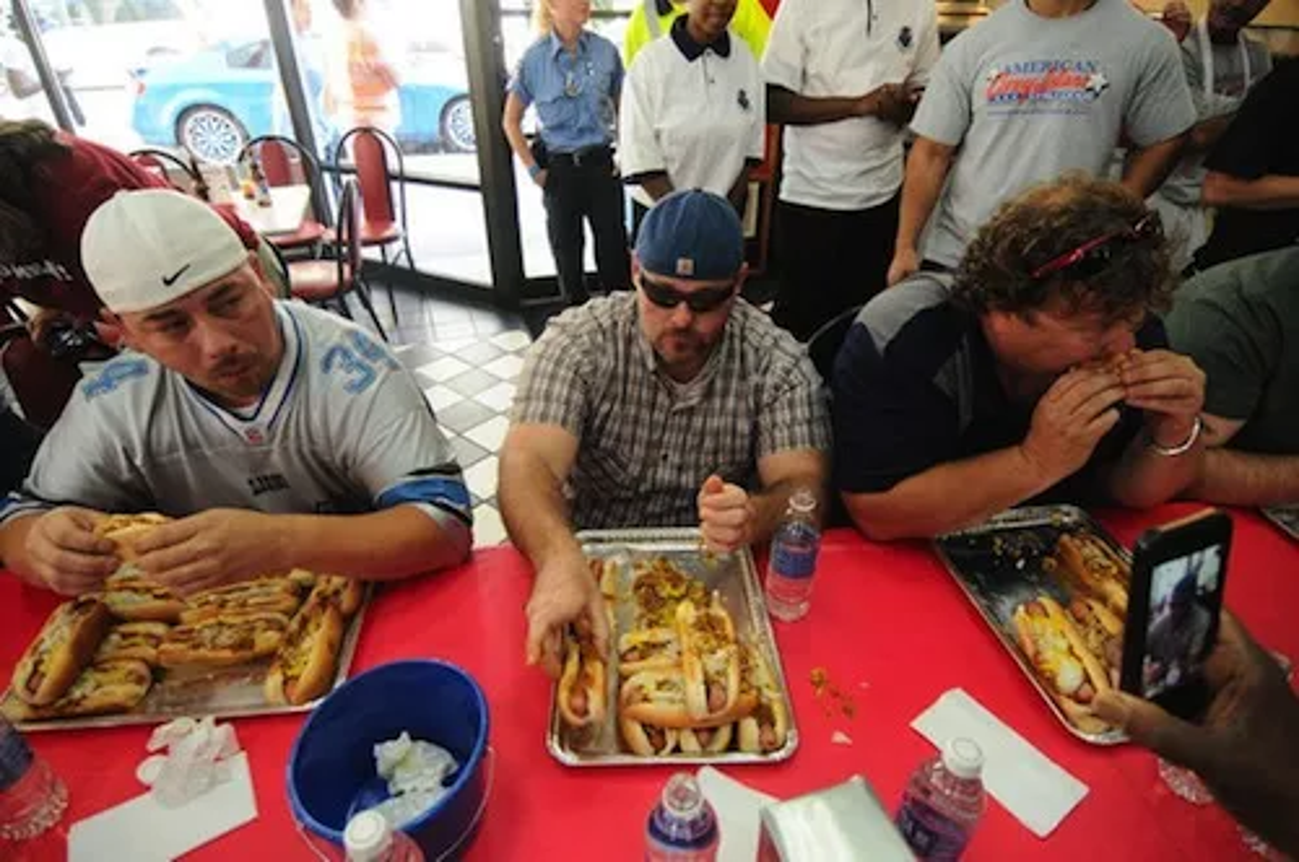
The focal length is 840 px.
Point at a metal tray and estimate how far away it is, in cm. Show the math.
Location: (733, 598)
Opposite edges: (624, 764), (697, 530)
Apparent span = √((697 - 624)² + (764 - 530)²) = 245 px
Physical span ≈ 31.7 cm
Distance from the camera = focal length · physical span / apparent span = 840 · 31.7 / 245 = 108.7 cm
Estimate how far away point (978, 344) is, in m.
1.168
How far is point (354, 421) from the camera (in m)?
1.121
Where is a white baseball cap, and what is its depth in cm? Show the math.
Location: (157, 247)
Opposite edges: (81, 258), (237, 237)
Apparent span = √((237 - 81)² + (258 - 237)²) = 157 px
Physical span ≈ 18.4 cm
Distance from the camera = focal length · physical span / apparent span = 840 · 18.4 / 157 = 98.4 cm
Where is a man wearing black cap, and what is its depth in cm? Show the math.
Location: (655, 414)
Opposite edges: (531, 658), (739, 221)
Apparent span = √((739 - 531)² + (658 - 221)²) = 484 px
Physical span ≈ 73.0 cm
Distance from the camera = focal length · physical span / apparent span = 840 · 73.0 / 484 = 126.7 cm
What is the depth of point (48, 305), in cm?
153.0
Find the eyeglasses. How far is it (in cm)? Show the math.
Location: (1100, 250)
Opposite edges: (1032, 279), (1160, 221)
Apparent span = √((1160 - 1032)² + (279 - 221)²) = 141 px
Physical span ≈ 16.8 cm
Distance from the camera = focal length · physical span / apparent span = 840 · 16.8 / 141 = 100.1 cm
